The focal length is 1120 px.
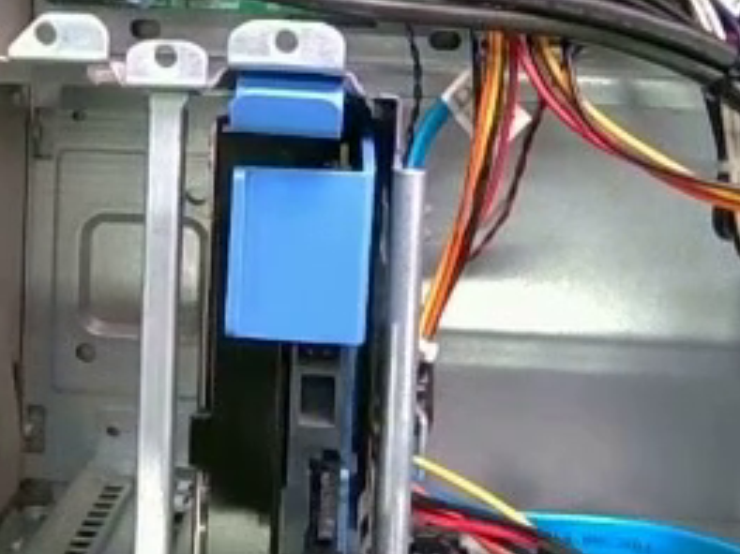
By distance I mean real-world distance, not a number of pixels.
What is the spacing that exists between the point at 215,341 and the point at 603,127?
0.11 m

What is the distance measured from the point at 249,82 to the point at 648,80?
0.609 ft

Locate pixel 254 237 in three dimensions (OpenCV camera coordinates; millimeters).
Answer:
(-17, -6, 166)

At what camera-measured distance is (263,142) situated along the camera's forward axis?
0.17m

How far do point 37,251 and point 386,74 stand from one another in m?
0.11

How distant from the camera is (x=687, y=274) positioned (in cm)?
33.2

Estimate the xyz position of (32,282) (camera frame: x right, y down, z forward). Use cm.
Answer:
(-9.9, 0.2, 32.1)

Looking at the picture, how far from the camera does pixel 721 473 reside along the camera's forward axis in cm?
34.2

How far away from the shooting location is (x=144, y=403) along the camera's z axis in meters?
0.17

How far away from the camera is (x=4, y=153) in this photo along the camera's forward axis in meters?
0.29

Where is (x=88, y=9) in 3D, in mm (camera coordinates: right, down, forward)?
(-80, -76, 304)

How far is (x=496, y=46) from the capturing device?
0.813 ft

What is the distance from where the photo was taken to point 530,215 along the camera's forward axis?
328 mm

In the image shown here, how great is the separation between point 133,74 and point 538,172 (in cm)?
18.5

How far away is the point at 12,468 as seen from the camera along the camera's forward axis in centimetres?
30.6

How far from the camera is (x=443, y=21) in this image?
0.23 meters

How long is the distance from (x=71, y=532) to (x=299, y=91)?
162 millimetres

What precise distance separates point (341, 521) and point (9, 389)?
0.508 ft
